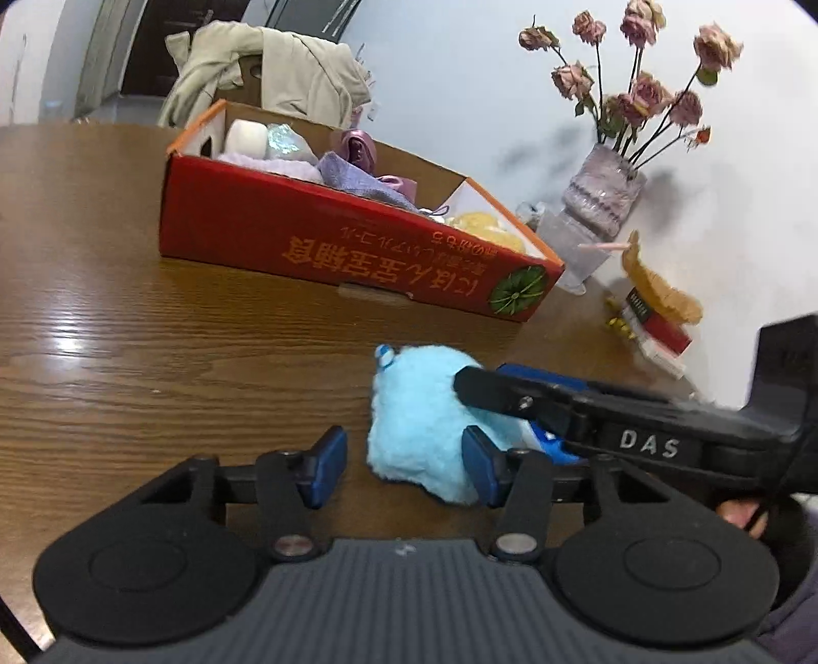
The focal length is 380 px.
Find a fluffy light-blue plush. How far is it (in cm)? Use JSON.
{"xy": [418, 416], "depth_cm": 16.5}
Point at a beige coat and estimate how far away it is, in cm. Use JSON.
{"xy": [311, 77], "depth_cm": 82.0}
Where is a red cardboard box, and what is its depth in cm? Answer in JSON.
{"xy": [231, 215], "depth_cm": 20.6}
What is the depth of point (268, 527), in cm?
6.4
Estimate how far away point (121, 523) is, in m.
0.053
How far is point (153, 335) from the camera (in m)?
0.165
